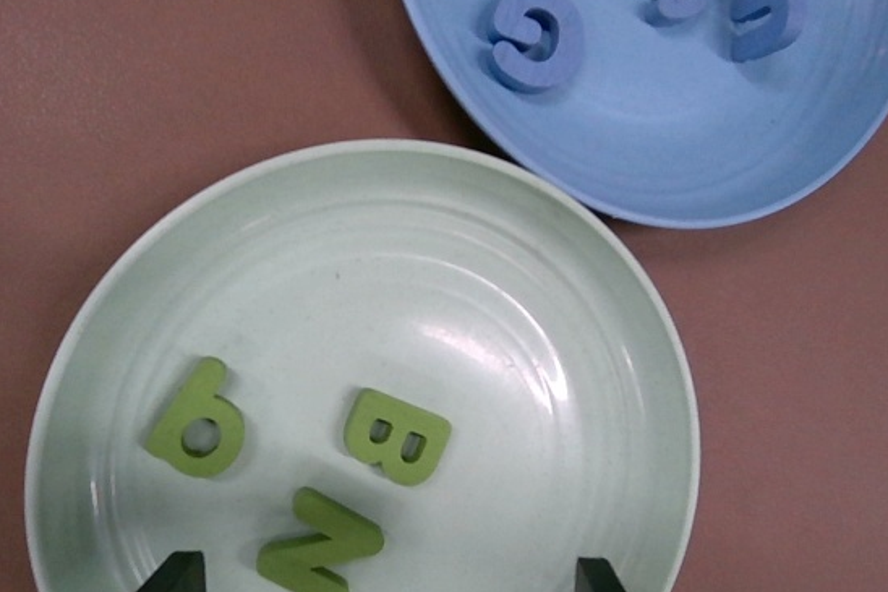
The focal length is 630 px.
Seen in the photo, is the green zigzag letter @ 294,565 positioned left or right of the blue plate @ 665,132?

Left.

Would a 0.04 meters forward shift leave the gripper's fingertips beyond the blue plate @ 665,132? (Y/N)

N.

Which way in the image, up or down, should the robot move the blue plate @ 665,132 to put it at the green zigzag letter?

Down.

After a forward step of 0.01 meters, would the gripper's fingertips sit beyond the green zigzag letter? (Y/N)

N.

